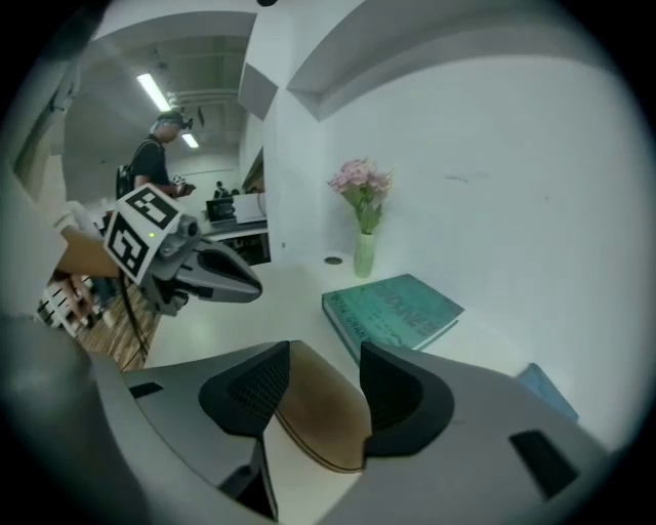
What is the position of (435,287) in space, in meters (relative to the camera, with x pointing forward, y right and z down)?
(0.323, 0.256, 0.053)

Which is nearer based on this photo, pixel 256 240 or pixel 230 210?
pixel 230 210

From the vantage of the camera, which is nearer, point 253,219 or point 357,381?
point 357,381

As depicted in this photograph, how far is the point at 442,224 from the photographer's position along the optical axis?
0.282m

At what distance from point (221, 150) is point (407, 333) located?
5.477m

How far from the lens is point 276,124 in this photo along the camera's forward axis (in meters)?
0.485

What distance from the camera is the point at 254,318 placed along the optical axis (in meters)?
0.285

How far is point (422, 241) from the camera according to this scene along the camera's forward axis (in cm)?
33.3

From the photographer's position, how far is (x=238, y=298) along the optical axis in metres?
0.175

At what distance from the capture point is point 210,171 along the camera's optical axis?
133.01 inches

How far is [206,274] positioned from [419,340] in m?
0.300

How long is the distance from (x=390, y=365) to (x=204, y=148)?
18.308 ft

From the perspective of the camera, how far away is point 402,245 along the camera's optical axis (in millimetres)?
387

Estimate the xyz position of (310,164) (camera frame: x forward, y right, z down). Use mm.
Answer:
(613, -76, -446)

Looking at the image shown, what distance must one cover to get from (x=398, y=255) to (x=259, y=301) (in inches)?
14.71

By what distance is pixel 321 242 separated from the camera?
796mm

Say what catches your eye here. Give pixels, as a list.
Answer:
- case [322, 419]
- person [159, 154]
